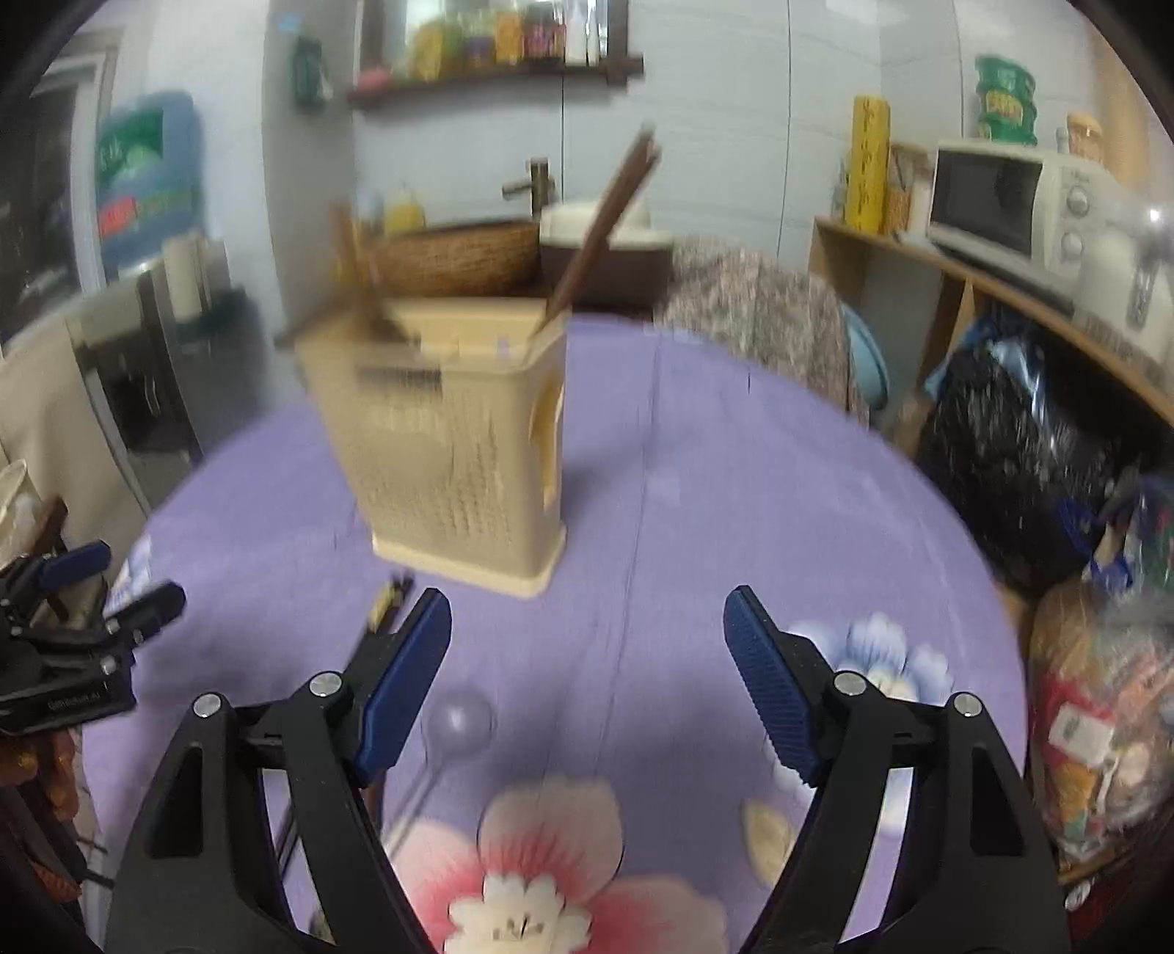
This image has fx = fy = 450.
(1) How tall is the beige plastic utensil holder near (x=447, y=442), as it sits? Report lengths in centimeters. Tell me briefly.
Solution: It stands 15.3 centimetres high.
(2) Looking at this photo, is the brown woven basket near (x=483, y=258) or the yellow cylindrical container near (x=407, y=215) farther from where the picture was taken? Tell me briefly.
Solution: The yellow cylindrical container, I'd say.
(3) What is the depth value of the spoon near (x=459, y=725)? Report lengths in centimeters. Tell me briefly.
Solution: Estimated at 19.7 centimetres.
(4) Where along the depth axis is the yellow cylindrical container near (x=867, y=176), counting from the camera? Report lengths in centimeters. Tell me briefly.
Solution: Approximately 72.4 centimetres.
